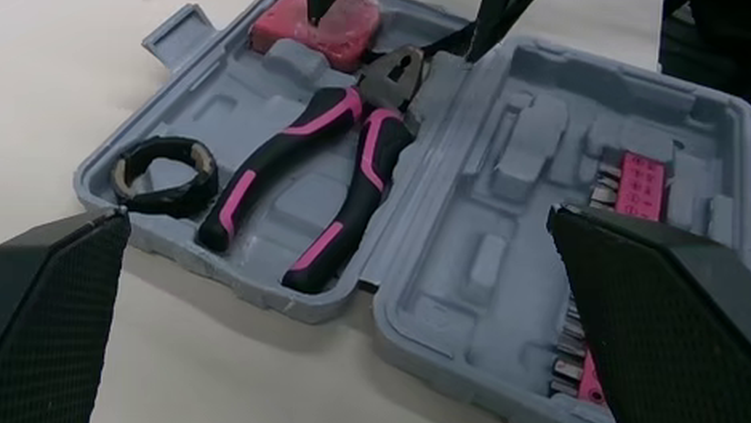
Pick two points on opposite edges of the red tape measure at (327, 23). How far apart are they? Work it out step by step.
Actual size ≈ 5.9 cm
Edge pixels: (266, 10), (373, 34)
Size in pixels = √((373 - 266)² + (34 - 10)²) = 110 px
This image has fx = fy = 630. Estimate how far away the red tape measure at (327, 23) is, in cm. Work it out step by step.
Distance from the camera = focal length × actual size / size in pixels = 630 × 5.9 / 110 = 33.8 cm
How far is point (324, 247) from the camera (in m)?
0.230
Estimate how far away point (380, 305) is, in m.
0.214
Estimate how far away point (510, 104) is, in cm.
29.8
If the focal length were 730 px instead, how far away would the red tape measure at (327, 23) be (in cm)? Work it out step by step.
Distance from the camera = focal length × actual size / size in pixels = 730 × 5.9 / 110 = 39.2 cm
